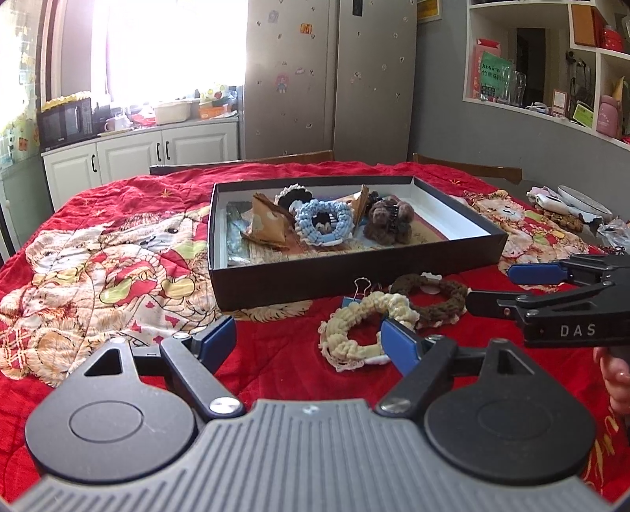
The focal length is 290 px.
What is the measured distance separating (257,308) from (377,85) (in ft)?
4.835

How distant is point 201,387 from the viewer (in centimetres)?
6.7

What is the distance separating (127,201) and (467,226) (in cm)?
51.7

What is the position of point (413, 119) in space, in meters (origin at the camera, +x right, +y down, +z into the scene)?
(0.603, -0.777, 1.541)

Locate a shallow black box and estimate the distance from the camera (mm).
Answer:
[315,280], 235 mm

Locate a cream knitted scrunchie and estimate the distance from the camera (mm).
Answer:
(374, 305), 208 mm

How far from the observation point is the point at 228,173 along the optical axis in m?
0.539

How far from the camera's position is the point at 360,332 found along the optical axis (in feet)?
0.699

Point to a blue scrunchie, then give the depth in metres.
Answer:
[323,223], 0.330 metres

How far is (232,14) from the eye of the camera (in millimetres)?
1527

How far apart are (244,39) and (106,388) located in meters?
1.465

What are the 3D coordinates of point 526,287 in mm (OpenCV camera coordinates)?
(236, 41, 258)

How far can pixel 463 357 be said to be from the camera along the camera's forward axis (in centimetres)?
8.6

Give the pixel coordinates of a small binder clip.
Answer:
(360, 290)

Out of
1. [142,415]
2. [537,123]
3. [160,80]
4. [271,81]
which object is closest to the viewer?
[142,415]

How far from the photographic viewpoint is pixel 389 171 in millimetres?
612

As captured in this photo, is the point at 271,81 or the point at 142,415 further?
the point at 271,81

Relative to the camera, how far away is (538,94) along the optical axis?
0.874 m

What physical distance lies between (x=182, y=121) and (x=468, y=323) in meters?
1.832

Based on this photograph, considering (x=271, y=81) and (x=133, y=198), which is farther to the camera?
(x=271, y=81)

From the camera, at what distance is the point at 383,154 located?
5.022 feet
